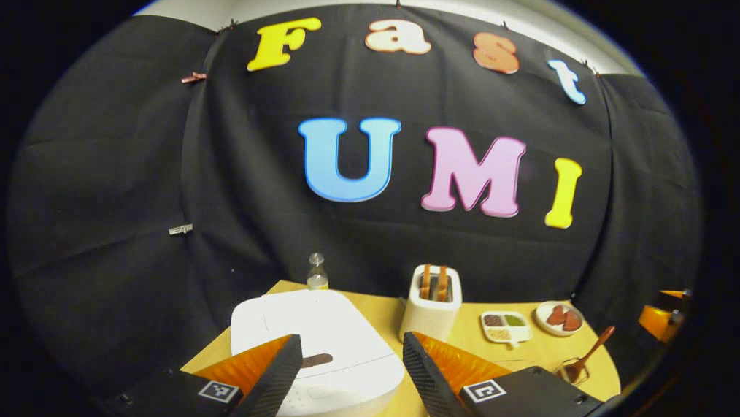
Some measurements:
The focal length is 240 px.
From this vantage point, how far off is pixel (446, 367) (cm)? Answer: 8
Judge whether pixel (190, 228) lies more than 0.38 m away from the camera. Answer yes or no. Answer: yes
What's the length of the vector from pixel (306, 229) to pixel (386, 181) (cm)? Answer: 33
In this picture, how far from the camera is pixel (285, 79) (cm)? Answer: 70
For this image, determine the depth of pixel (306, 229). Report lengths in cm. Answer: 77
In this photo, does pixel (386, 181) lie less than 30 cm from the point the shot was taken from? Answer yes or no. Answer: no
